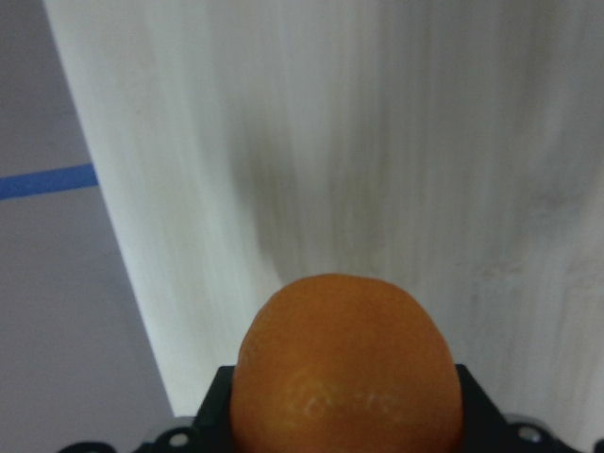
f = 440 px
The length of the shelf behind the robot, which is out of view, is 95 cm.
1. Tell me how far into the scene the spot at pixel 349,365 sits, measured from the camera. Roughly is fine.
I'd estimate 4 inches.
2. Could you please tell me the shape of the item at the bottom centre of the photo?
Round, like a ball
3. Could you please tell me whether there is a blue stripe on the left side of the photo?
Yes, there is.
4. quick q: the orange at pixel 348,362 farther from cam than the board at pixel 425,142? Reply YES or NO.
NO
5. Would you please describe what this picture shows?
A round orange object, which looks like an orange fruit, is close to the camera at the gripper, above a pale board-like surface, with a grey area crossed by a blue stripe on the left.
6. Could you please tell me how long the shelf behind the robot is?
The shelf behind the robot is 95 cm long.
